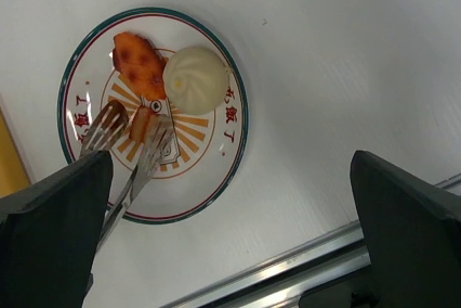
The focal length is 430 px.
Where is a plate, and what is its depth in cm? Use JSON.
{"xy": [200, 164], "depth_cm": 39.0}
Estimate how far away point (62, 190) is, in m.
0.11
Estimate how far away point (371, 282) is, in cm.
34.4
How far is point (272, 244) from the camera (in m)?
0.38
